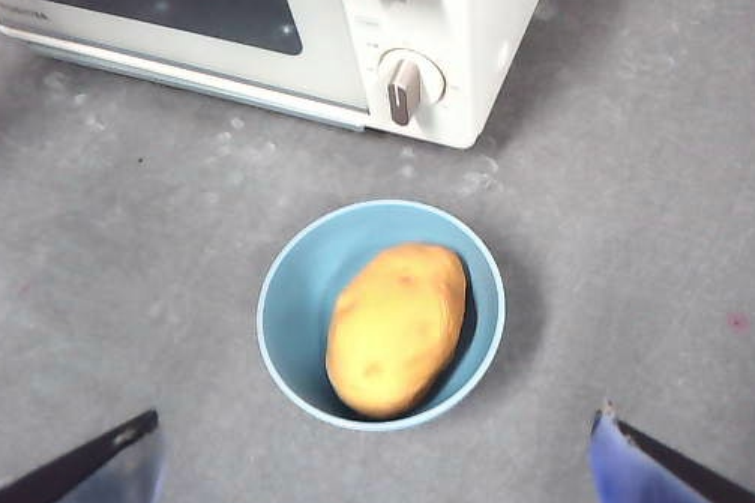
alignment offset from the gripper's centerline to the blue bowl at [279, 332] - left: 1.9 in and down: 2.7 in
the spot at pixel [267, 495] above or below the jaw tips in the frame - below
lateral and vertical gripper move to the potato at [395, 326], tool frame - right: 0.3 in and down: 2.2 in
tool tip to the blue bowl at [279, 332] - 8.5 in
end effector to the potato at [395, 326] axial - 7.0 in
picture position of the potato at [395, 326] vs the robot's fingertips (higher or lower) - higher
